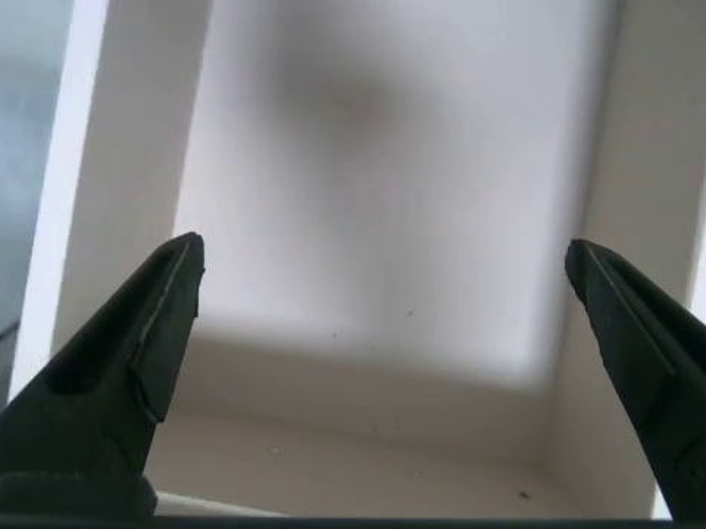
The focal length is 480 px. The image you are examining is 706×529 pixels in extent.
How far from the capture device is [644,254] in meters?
0.280

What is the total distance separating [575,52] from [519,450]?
315 mm

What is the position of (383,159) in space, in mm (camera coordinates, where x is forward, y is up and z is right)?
(381, 83, 23)

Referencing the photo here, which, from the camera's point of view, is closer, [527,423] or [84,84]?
[84,84]

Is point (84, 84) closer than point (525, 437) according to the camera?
Yes

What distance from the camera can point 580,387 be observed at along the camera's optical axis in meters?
0.345

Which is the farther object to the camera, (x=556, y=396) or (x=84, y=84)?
(x=556, y=396)

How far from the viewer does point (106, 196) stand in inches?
10.80

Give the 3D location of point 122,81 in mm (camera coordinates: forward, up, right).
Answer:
(270, 103, -130)

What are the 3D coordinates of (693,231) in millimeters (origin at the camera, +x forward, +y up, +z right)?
(246, 17, 174)

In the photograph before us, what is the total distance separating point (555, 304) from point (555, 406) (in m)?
0.079

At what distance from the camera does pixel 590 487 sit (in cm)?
31.0

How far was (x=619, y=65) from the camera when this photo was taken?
34.3 centimetres

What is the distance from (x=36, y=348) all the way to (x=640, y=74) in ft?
1.280

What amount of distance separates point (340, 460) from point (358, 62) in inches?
11.83

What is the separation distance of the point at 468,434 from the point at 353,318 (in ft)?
0.425

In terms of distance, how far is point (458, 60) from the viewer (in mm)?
372

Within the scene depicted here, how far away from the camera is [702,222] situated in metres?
0.243

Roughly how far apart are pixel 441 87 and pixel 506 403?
25.4cm

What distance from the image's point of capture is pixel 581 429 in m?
0.334

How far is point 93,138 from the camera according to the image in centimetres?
25.1
